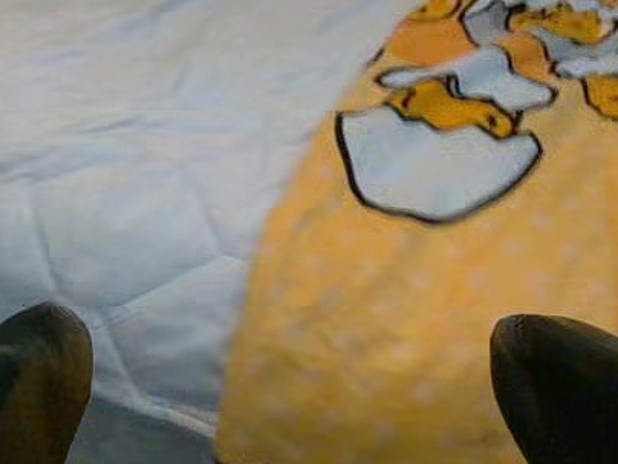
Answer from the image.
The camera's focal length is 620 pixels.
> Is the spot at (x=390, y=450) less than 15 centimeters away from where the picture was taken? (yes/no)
No.
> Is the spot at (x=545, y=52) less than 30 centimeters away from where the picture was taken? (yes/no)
No.
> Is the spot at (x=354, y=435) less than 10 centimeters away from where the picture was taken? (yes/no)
No.
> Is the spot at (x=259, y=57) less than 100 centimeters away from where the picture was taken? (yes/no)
Yes.
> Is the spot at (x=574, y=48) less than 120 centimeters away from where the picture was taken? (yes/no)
Yes.
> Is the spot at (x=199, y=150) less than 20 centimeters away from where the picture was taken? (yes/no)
No.
